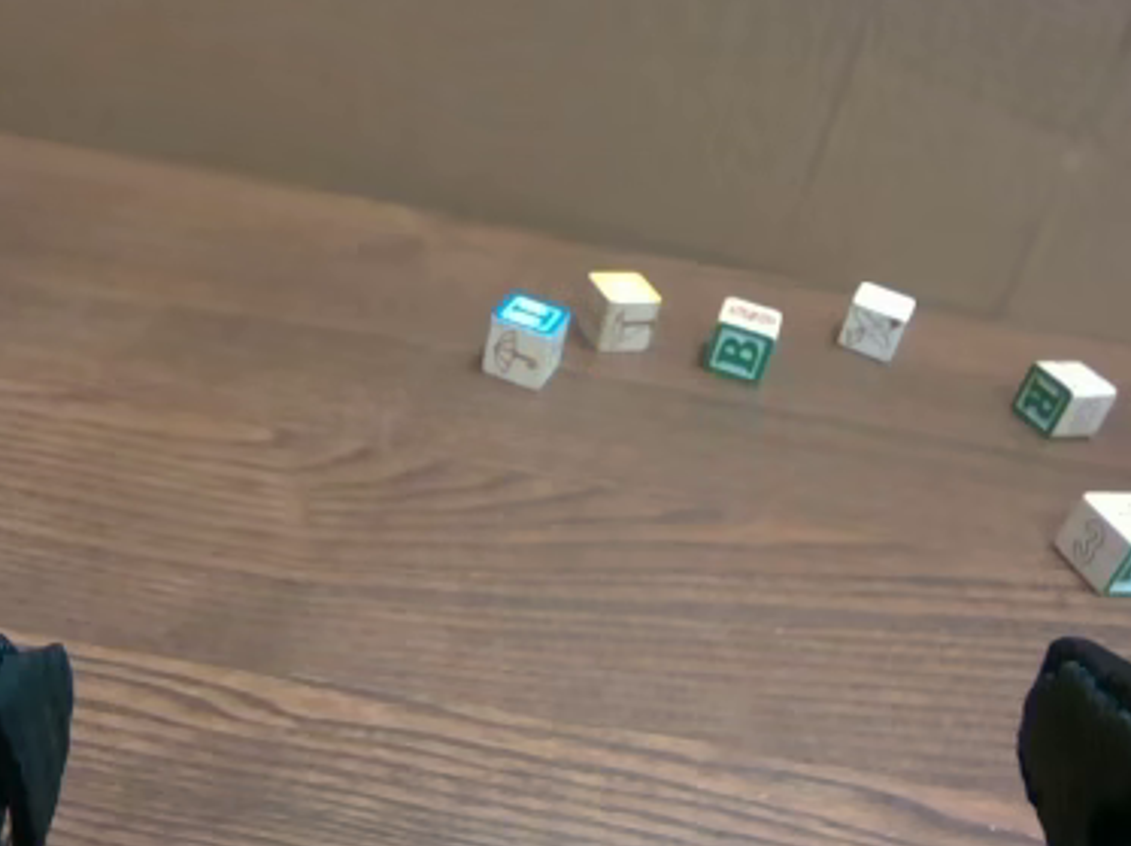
1. Would the blue-faced cube seen at column 526, row 322 turn out too wide for fingers spreading to 60 mm? True or false?
False
2. From the camera's view, to reach the green-edged cube seen at column 750, row 322, which way must the blue-faced cube seen at column 526, row 322 travel horizontally?
Right
